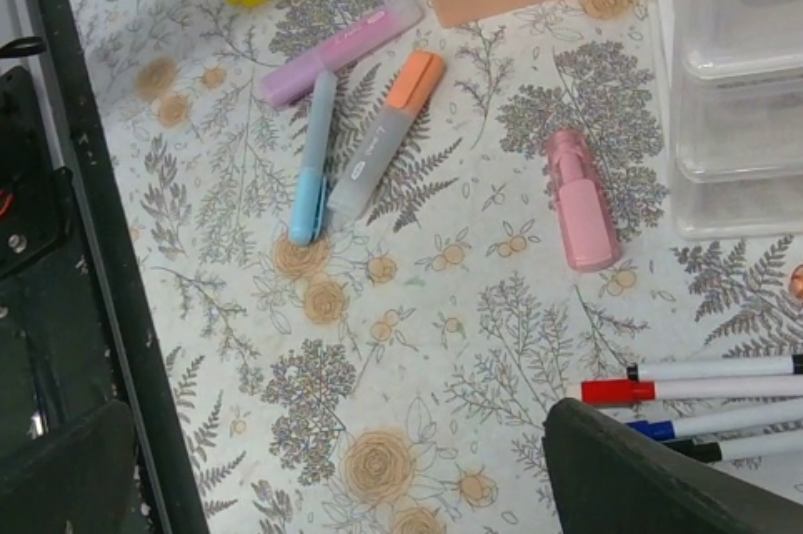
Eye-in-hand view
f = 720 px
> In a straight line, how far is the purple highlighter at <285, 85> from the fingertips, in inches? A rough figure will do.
15 in.
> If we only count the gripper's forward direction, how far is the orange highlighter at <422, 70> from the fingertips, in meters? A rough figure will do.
0.33 m.
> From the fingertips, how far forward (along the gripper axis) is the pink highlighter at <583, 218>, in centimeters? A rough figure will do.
21 cm.
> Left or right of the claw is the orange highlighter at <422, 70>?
Right.
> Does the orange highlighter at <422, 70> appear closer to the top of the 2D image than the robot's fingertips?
Yes.
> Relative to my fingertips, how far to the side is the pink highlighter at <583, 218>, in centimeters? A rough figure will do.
13 cm right.
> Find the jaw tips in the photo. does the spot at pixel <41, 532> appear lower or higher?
Lower.
